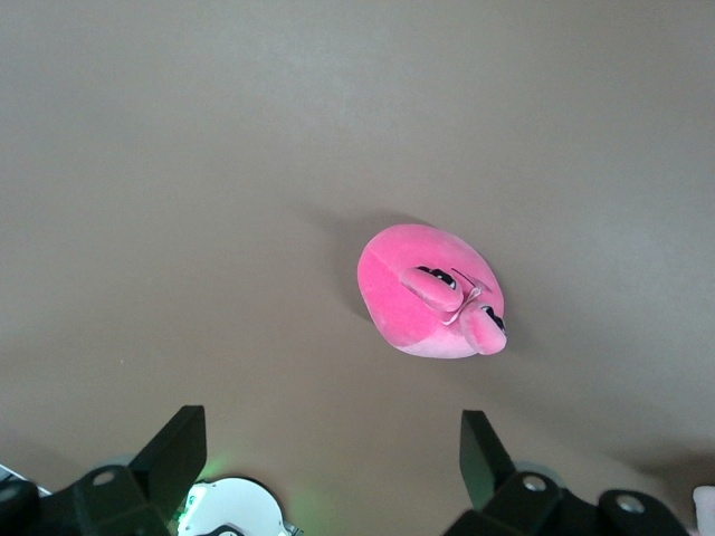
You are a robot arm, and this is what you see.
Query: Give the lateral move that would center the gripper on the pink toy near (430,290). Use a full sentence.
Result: The side offset from the fingertips to the pink toy near (430,290) works out to 3.0 in to the right.
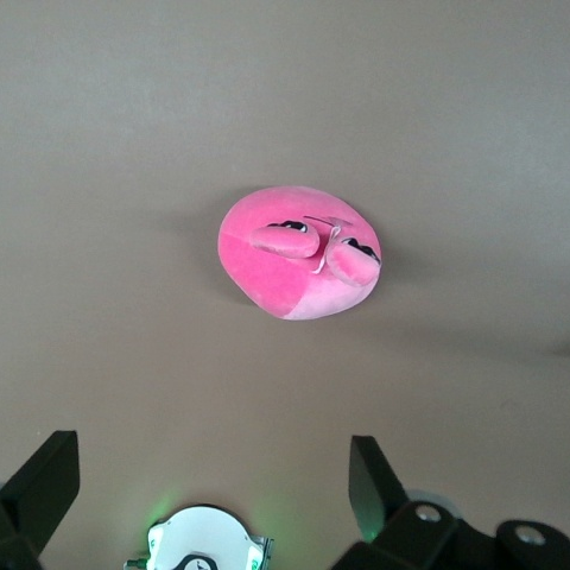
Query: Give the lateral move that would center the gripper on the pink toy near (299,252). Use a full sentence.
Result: The side offset from the fingertips to the pink toy near (299,252) works out to 2.4 in to the right.
